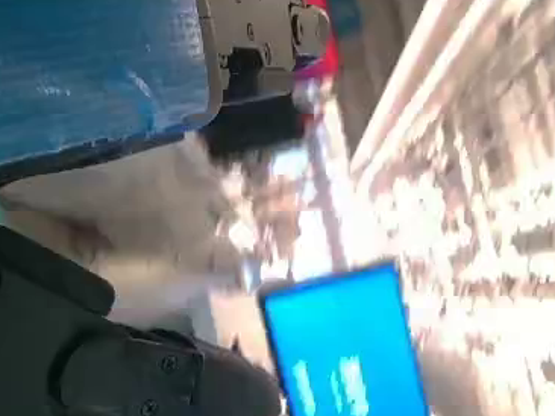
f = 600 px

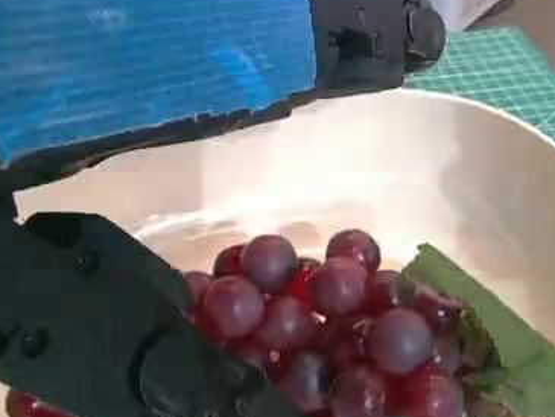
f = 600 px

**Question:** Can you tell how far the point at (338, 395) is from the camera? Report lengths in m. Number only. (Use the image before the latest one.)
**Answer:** 1.4

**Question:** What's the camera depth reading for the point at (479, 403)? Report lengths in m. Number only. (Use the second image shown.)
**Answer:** 0.2

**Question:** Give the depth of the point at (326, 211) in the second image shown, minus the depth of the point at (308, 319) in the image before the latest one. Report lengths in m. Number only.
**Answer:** -1.1

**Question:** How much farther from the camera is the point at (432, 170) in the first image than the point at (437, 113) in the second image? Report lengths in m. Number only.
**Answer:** 5.0

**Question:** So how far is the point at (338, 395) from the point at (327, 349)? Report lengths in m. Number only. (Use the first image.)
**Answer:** 0.1

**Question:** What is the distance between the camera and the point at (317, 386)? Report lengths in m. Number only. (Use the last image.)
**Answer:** 0.2

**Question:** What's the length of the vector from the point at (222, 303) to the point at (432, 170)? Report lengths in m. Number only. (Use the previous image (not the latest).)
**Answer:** 4.0

